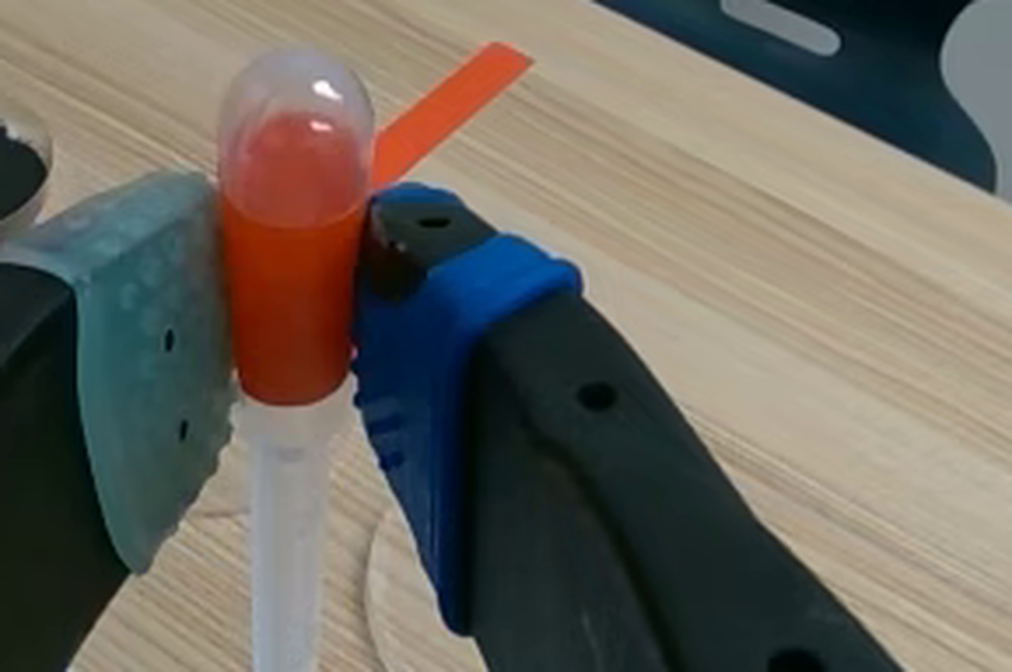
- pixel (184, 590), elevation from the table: 0.0 inches
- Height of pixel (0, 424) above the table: 9.5 inches
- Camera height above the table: 12.3 inches
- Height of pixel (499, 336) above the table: 9.7 inches
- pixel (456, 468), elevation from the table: 9.2 inches
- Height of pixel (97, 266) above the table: 9.5 inches
